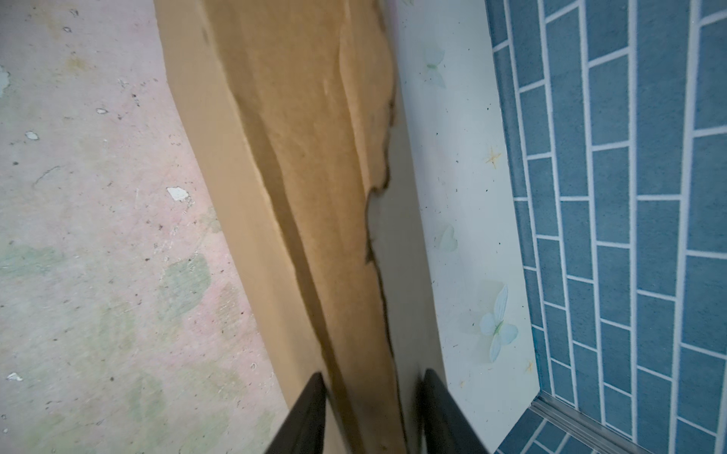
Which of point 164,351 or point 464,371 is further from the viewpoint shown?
point 464,371

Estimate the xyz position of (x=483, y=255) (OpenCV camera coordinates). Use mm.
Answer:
(170, 25, 383)

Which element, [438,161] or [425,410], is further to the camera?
[438,161]

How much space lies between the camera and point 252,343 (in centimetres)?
22.4

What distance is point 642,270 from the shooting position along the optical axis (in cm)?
33.5

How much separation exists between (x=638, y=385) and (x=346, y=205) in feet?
1.906

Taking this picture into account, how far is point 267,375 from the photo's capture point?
0.234 meters

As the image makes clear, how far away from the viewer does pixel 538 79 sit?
1.143 ft

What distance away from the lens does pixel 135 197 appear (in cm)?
17.6

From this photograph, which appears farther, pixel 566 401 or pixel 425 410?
pixel 566 401

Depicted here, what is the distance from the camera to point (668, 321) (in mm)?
333

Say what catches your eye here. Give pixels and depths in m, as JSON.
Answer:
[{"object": "doubled wall", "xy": [307, 157], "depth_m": 0.059}]

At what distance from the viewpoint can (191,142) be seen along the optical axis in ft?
0.574

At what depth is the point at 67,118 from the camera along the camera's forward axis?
15.7 cm

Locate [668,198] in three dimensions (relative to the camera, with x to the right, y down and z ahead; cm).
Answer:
(33.9, -4.3, 29.0)

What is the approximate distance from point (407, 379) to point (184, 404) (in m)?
0.223

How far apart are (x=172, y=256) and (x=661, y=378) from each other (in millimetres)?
617

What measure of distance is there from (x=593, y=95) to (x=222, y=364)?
482mm
